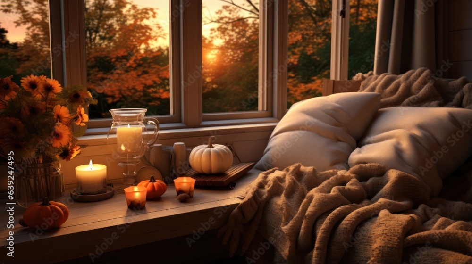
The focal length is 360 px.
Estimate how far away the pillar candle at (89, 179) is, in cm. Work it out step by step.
Edge pixels: (91, 159), (91, 194)
Actual span ≈ 13.1 cm
Span in pixels = 194 − 159 = 35 px
Depth = focal length × actual span / span in pixels = 360 × 13.1 / 35 = 134.7 cm
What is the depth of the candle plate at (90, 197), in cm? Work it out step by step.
Edge pixels: (70, 196), (114, 192)
Actual span ≈ 16.8 cm
Span in pixels = √((114 − 70)² + (196 − 192)²) = 44 px
Depth = focal length × actual span / span in pixels = 360 × 16.8 / 44 = 137.5 cm
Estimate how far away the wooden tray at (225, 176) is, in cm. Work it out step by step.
Edge pixels: (184, 175), (252, 167)
Actual span ≈ 30.2 cm
Span in pixels = √((252 − 184)² + (175 − 167)²) = 68 px
Depth = focal length × actual span / span in pixels = 360 × 30.2 / 68 = 159.9 cm
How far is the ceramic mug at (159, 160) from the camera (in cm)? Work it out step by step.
Edge pixels: (164, 145), (164, 180)
Actual span ≈ 15.5 cm
Span in pixels = 180 − 145 = 35 px
Depth = focal length × actual span / span in pixels = 360 × 15.5 / 35 = 159.4 cm
